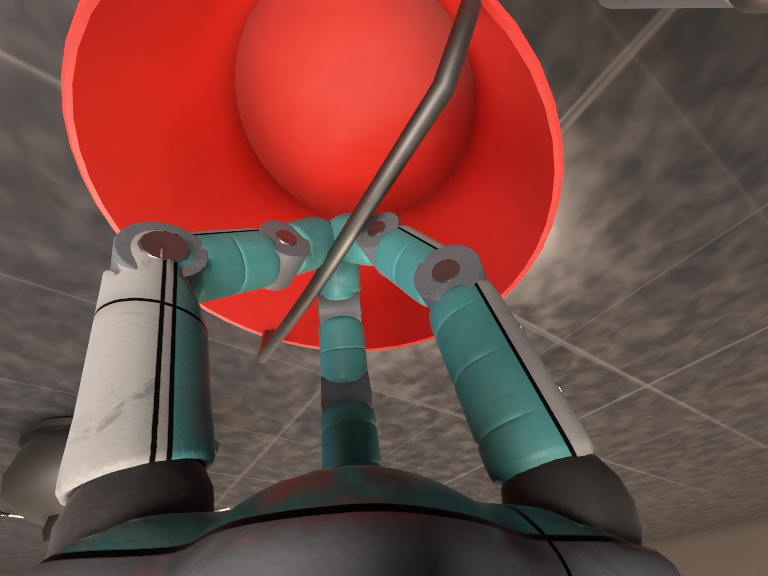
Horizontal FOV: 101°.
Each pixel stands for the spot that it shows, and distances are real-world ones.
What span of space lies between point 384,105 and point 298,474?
3.357 ft

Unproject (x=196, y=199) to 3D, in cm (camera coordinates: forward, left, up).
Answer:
(19.5, 11.6, 5.5)

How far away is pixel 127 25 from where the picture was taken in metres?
0.106

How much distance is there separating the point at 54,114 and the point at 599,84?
0.527 meters

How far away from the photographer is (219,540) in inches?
1.06

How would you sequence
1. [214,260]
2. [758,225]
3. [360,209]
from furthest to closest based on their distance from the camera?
[758,225] → [360,209] → [214,260]

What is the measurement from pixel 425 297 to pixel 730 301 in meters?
0.707

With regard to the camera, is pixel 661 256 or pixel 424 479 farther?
pixel 661 256

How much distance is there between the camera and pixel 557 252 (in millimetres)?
436

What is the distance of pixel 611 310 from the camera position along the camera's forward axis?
518 mm

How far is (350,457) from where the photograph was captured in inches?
3.81

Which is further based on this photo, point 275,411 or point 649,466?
point 649,466

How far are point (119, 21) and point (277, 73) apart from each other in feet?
0.425

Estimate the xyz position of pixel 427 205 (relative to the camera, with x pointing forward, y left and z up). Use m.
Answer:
(0.278, -0.038, 0.073)

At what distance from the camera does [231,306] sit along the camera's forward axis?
202 mm

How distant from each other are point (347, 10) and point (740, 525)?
8.894 ft

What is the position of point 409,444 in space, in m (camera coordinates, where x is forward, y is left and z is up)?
(0.832, -0.067, -0.412)

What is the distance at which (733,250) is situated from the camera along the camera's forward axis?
446 millimetres

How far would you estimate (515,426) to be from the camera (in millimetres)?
52

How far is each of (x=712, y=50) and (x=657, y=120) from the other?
6.1 centimetres

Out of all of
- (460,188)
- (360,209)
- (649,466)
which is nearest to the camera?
(360,209)

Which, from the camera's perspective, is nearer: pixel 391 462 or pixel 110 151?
pixel 110 151

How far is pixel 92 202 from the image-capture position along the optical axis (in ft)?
1.193
